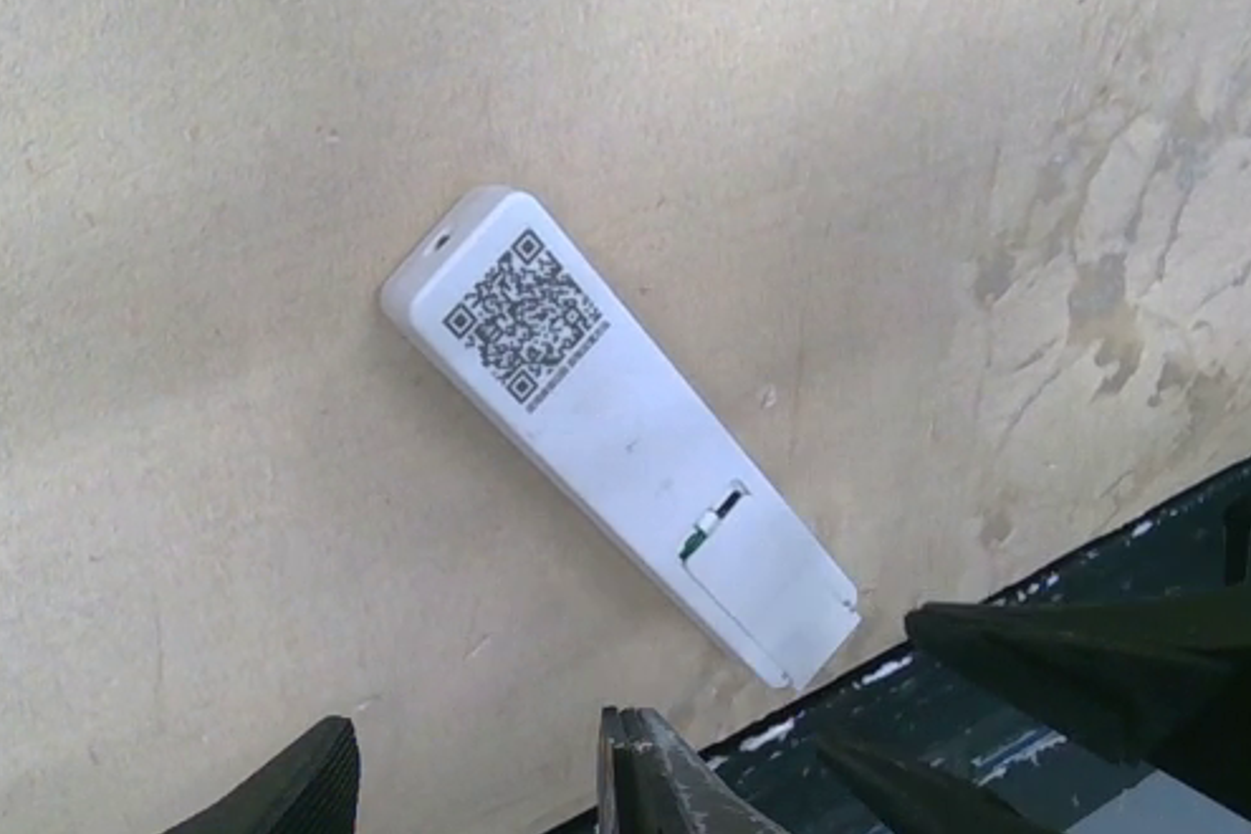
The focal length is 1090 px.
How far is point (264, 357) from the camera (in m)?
0.217
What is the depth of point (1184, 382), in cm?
35.7
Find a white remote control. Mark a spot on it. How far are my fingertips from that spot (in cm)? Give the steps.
Where the fingertips would meet: pixel (491, 723), depth ≈ 14.8 cm
White remote control: pixel (612, 423), depth ≈ 23.5 cm
Forward = object depth - fingertip depth = 23.5 - 14.8 = 8.7 cm
Right of the fingertips ≈ 2.1 cm
Down from the fingertips ≈ -5.1 cm
Total distance = sqrt(forward^2 + right^2 + down^2) = sqrt(8.7^2 + 2.1^2 + (-5.1)^2) = 10.3 cm
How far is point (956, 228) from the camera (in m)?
0.289
